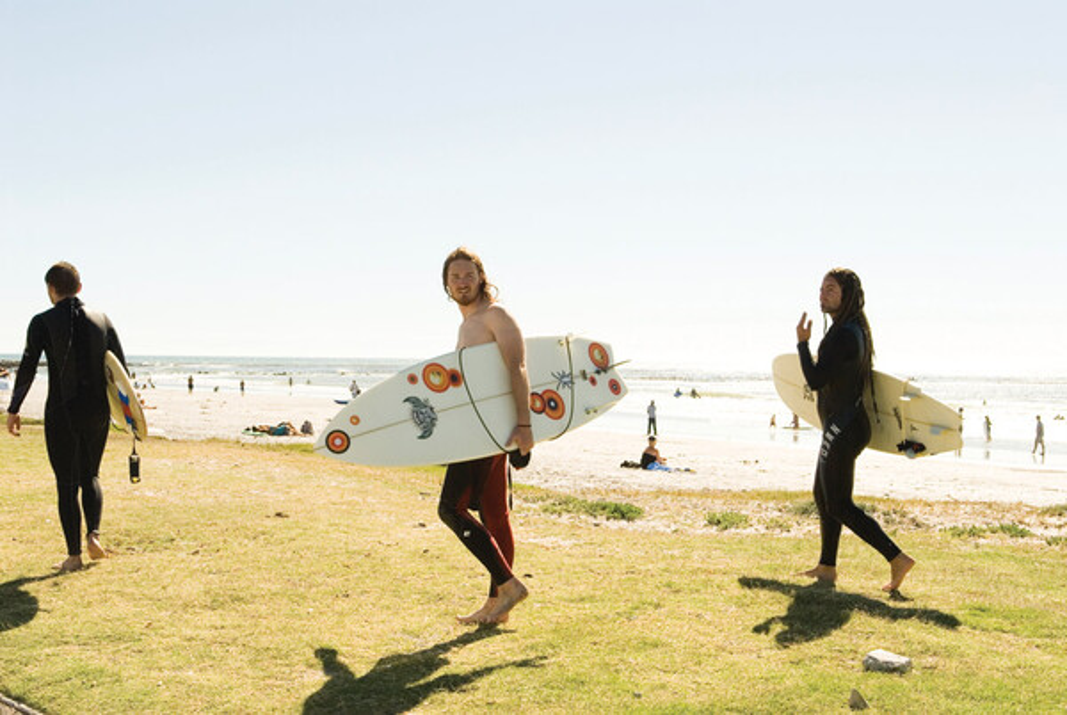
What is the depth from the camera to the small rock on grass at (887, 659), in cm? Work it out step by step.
Opposite edges: (862, 659), (912, 663)
Actual span across the view ≈ 26.4 cm
Span in pixels = sqrt((912 - 862)^2 + (663 - 659)^2) = 50 px
Focal length ≈ 840 px
Distance from the camera = focal length * actual span / span in pixels = 840 * 26.4 / 50 = 443.5 cm
